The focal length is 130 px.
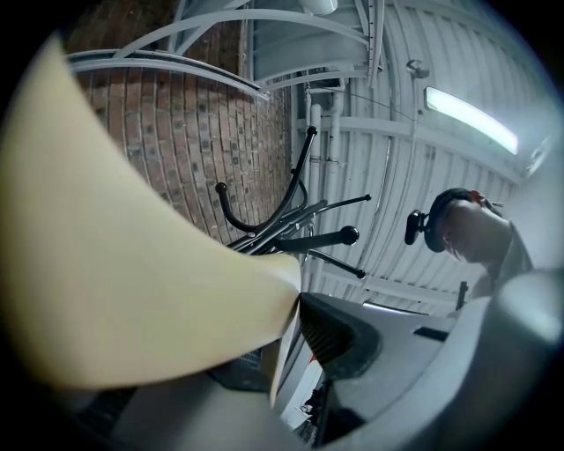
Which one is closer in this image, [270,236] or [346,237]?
[346,237]

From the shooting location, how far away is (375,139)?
107.8 cm

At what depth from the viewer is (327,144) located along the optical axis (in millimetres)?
1216

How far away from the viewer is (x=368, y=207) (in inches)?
56.44

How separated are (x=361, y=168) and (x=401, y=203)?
591 mm

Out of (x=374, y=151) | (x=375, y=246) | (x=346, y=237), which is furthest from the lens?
(x=375, y=246)

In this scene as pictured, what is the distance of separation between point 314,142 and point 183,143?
1.004 m

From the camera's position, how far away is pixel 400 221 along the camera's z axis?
1.293 meters

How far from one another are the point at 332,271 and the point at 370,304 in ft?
2.452

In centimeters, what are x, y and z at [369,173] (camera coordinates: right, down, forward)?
(95.9, -59.9, 127.3)

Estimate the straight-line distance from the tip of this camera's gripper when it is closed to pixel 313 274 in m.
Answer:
1.887

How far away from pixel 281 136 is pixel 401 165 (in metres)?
1.270

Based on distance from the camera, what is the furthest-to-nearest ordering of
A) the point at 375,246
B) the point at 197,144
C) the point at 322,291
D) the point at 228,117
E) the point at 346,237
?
1. the point at 322,291
2. the point at 375,246
3. the point at 228,117
4. the point at 197,144
5. the point at 346,237

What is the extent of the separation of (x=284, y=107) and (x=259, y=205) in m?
0.894

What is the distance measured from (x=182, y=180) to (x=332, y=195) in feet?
3.807

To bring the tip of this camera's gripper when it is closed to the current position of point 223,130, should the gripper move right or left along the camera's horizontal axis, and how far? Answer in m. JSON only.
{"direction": "left", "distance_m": 0.311}

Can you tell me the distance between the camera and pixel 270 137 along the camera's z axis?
0.884m

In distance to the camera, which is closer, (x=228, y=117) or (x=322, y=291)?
(x=228, y=117)

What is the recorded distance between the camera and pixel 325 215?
131.3 cm

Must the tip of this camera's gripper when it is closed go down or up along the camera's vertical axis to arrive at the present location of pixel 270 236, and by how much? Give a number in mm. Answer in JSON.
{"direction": "up", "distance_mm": 40}

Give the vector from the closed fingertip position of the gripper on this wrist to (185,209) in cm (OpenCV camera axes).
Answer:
(-43.3, -13.4, 39.1)

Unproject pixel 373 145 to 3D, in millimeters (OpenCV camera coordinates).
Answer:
(948, -867, 1119)

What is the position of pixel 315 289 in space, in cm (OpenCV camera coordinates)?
(49.7, 94.7, 190.0)

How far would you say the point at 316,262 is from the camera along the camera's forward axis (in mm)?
1799

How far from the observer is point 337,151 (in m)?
1.015

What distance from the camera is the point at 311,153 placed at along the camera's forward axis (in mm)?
1093

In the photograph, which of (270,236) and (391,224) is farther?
(391,224)
